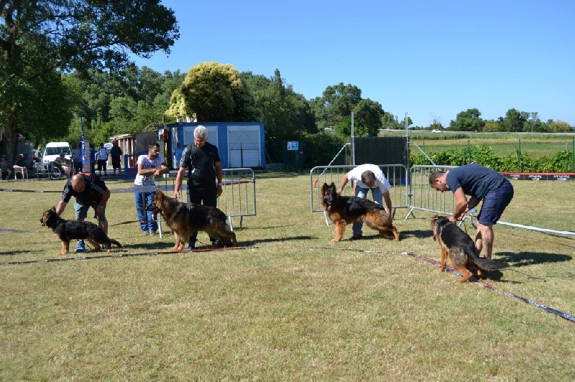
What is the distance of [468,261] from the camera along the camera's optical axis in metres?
6.54

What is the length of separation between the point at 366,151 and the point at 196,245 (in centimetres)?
1119

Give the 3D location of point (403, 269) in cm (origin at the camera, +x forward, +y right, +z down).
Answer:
(716, 162, 110)

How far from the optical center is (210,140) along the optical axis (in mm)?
33031

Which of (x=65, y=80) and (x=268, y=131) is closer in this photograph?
(x=268, y=131)

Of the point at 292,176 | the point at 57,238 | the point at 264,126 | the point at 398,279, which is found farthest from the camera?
the point at 264,126

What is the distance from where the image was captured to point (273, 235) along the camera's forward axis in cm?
1019

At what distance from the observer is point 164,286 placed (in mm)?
6527

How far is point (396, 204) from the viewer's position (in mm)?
14242

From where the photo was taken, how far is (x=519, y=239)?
9.37 metres

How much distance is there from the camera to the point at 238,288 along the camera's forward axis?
636 cm

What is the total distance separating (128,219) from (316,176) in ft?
44.0

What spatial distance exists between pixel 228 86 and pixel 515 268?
33.4 meters

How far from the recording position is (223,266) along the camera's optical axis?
7559 mm

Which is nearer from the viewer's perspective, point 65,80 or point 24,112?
point 24,112

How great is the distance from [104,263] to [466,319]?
5311 millimetres

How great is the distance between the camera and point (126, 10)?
88.5 ft

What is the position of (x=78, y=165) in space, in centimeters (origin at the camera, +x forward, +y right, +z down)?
(2686, -1092, -133)

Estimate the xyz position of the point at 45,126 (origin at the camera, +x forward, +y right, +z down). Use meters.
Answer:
(30.09, -14.17, -3.81)

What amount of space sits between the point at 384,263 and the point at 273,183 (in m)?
15.6

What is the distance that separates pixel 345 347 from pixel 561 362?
1733 mm

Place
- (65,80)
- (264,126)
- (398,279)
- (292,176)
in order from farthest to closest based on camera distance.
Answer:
(65,80)
(264,126)
(292,176)
(398,279)

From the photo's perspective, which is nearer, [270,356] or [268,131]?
[270,356]
